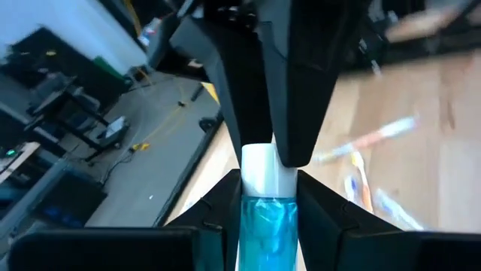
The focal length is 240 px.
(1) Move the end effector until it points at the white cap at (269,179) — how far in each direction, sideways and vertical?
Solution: 0.0 centimeters right and 0.9 centimeters up should do it.
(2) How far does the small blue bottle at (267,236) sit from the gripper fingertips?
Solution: roughly 2.6 centimeters
